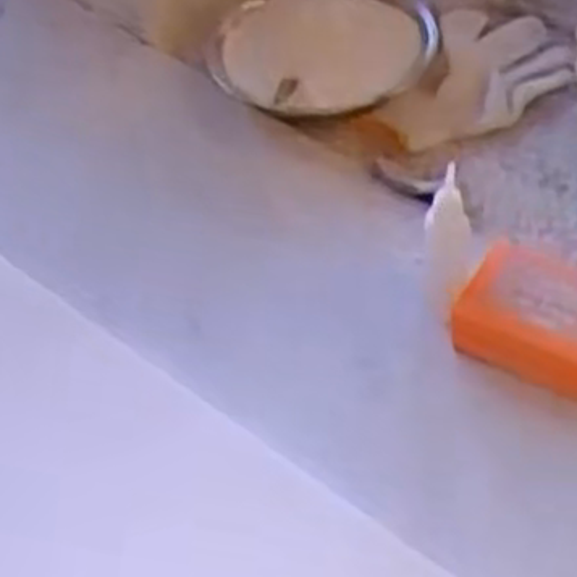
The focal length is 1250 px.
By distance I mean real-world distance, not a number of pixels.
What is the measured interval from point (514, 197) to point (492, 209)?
1.8 centimetres

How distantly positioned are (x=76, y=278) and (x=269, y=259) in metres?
0.114

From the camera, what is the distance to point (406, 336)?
701mm

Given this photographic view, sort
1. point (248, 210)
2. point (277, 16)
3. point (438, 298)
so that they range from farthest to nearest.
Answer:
1. point (277, 16)
2. point (248, 210)
3. point (438, 298)

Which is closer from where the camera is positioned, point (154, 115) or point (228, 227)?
point (228, 227)

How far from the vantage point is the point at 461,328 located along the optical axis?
67.5 centimetres

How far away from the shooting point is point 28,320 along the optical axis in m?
0.700

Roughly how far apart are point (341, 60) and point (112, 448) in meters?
0.322

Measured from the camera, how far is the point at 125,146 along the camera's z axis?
2.735 ft

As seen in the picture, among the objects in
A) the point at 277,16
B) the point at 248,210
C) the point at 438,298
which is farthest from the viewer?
the point at 277,16

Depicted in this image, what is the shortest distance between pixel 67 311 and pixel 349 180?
19.9 cm

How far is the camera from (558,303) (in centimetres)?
66.4

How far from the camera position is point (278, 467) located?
63.9cm

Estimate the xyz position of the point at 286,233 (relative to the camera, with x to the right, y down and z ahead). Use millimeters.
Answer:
(-1, -33, 757)

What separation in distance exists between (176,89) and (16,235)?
0.165 meters

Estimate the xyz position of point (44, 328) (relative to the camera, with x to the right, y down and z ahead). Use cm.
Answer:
(-13.3, 2.2, 69.7)

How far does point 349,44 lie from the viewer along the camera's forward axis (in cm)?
84.4

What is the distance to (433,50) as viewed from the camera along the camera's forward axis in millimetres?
836

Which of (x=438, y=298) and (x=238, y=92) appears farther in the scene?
(x=238, y=92)

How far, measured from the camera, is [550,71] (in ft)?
2.801

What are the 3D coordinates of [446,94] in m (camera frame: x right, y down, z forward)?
(0.106, -0.130, 0.829)

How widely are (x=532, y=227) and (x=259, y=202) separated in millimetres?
170
